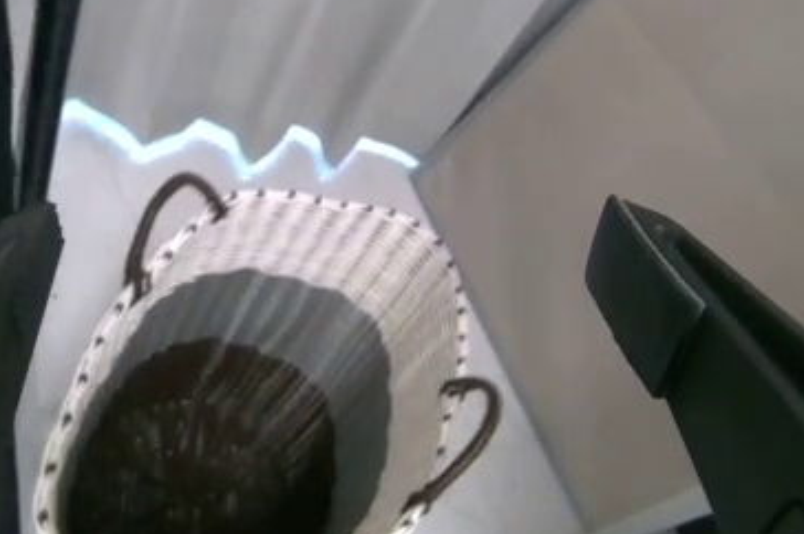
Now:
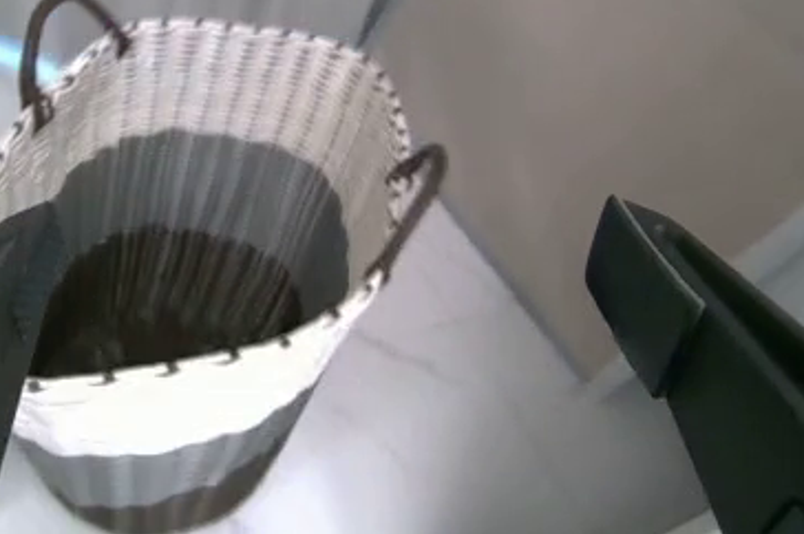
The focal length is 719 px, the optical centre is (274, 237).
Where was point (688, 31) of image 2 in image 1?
[750, 241]
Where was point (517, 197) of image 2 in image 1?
[556, 344]
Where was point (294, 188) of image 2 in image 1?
[348, 331]
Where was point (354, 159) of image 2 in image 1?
[411, 327]
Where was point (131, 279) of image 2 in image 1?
[181, 380]
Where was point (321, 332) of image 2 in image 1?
out of view
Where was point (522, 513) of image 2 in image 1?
out of view
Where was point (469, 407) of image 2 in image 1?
out of view
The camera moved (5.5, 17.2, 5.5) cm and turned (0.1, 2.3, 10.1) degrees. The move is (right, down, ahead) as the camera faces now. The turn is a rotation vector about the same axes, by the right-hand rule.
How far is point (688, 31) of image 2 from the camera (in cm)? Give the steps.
Same point in image 1: (750, 241)
Lens distortion: small
Corrected for the turn = (750, 241) rotated by (-0.1, -2.3, -10.1) degrees = (703, 163)
Shift in y = 163 - 31 = 132 px
Pixels from centre = 163 - 237 = -74 px
Depth = (focal length * move down - pixels from centre * move ahead) / shift = (719 * 17.2 - (-74) * 5.5) / 132 = (12366.8 - (-407)) / 132 = 12773.8 / 132 = 96.8 cm
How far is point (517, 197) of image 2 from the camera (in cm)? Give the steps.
Same point in image 1: (556, 344)
Lens distortion: small
Corrected for the turn = (556, 344) rotated by (-0.1, -2.3, -10.1) degrees = (538, 296)
Shift in y = 296 - 197 = 99 px
Pixels from centre = 296 - 237 = 59 px
Depth = (focal length * move down - pixels from centre * move ahead) / shift = (719 * 17.2 - 59 * 5.5) / 99 = (12366.8 - 324.5) / 99 = 12042.3 / 99 = 121.6 cm
